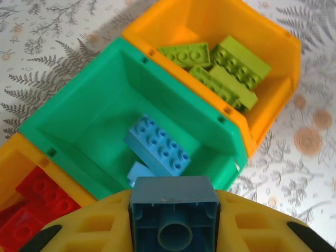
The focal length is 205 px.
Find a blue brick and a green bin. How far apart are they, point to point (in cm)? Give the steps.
Blue brick: at (173, 210), depth ≈ 7.3 cm
Green bin: at (79, 121), depth ≈ 21.7 cm
Gap in the image plane ≈ 10.4 cm
Depth gap = 21.7 - 7.3 = 14.4 cm
Straight-line distance = sqrt(gap in the image plane^2 + depth gap^2) = sqrt(10.4^2 + 14.4^2) = 17.8 cm
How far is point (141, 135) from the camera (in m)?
0.200
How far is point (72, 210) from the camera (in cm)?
20.0
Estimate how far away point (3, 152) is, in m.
0.159
